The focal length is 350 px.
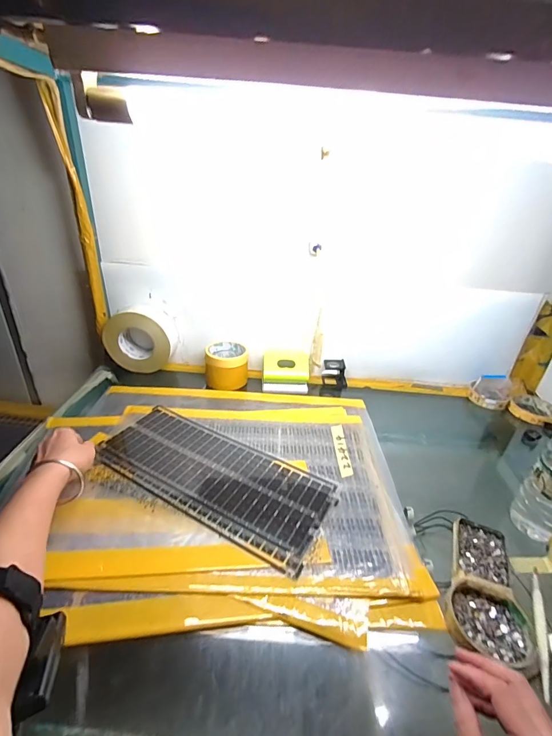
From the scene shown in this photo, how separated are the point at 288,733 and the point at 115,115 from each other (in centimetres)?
57.9

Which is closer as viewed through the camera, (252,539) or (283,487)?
(252,539)

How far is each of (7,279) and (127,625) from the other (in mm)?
838

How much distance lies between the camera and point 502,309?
843 millimetres

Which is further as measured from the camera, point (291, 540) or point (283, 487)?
point (283, 487)

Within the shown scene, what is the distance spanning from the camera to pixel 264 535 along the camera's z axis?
1.493ft

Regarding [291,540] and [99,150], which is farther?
[99,150]

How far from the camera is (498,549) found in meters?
0.46

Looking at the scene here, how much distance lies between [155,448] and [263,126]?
70.3 cm

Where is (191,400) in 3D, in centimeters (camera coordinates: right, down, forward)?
(-17.4, 6.7, 73.2)

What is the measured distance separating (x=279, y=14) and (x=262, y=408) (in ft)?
1.84

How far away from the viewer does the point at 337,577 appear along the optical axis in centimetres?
41.4

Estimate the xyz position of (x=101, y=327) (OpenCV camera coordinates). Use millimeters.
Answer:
(-381, -88, 773)

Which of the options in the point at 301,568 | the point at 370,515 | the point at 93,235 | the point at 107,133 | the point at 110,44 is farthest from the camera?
the point at 93,235

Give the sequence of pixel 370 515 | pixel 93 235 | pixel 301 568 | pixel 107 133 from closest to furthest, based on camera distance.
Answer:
pixel 301 568 → pixel 370 515 → pixel 107 133 → pixel 93 235

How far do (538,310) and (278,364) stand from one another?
1.900 feet

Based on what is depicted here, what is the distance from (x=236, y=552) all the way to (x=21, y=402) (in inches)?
38.96

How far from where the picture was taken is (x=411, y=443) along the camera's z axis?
951 millimetres

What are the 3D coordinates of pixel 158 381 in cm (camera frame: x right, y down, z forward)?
(-28.7, 3.3, 86.6)

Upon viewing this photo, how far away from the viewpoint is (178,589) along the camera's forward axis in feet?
1.30

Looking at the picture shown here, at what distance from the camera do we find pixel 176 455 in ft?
1.89

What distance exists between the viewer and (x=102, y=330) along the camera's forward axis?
766 millimetres

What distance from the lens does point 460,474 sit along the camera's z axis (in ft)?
3.15
